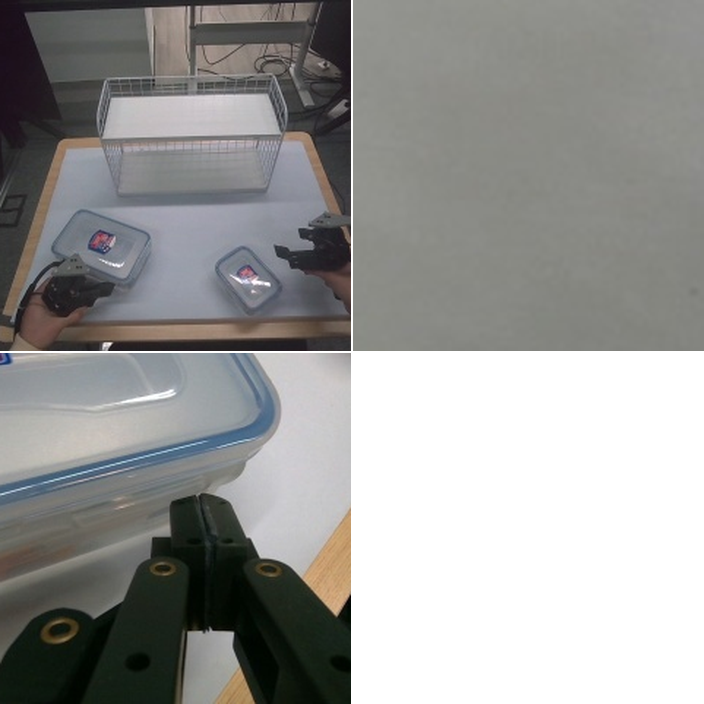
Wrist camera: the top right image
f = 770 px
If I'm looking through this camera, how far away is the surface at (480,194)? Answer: 18.0 centimetres
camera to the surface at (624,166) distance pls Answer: 18.5 centimetres
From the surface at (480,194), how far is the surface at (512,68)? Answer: 3.8 centimetres
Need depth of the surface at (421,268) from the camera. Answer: 16.9 centimetres
